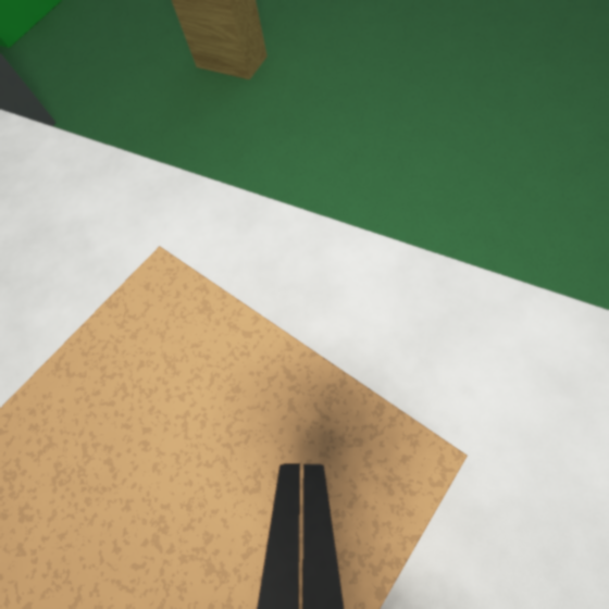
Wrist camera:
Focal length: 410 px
TCP delta to the point at (143,583) (centimetres; use signs: + is right and down and forward) = [-7.9, +11.1, +2.3]
camera range to the box seen at (197,457) (centimetres) = 22.5
the point at (500,382) ahead of fingertips along the tool axis (centimetres) = 14.0
sideways move to the box seen at (197,457) (centimetres; positive means right) = -5.8
the point at (500,382) left/right from fingers (centimetres; positive means right) = +13.9
depth to the point at (35,563) (centimetres) = 21.2
vertical gripper jog to the point at (35,563) in wrist frame (centimetres; use signs: + is down) = +11.3
the point at (35,563) horizontal side vs hand = left
